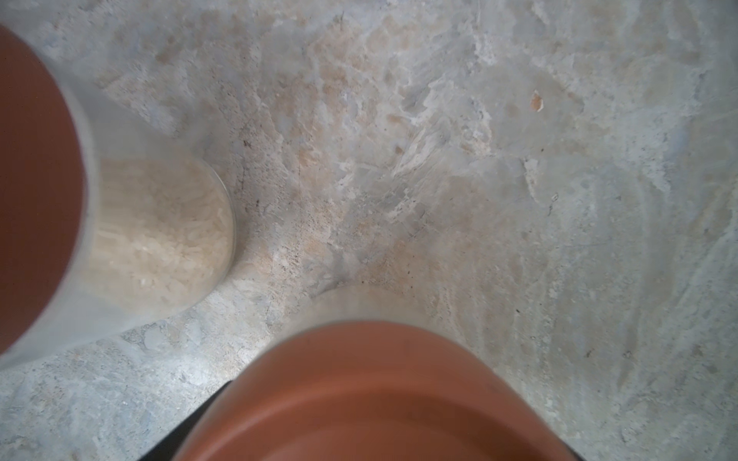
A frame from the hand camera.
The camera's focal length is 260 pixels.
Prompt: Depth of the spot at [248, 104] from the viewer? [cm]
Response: 15.4

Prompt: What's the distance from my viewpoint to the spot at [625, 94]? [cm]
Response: 15.7

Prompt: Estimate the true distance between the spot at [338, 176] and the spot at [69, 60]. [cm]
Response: 17.3

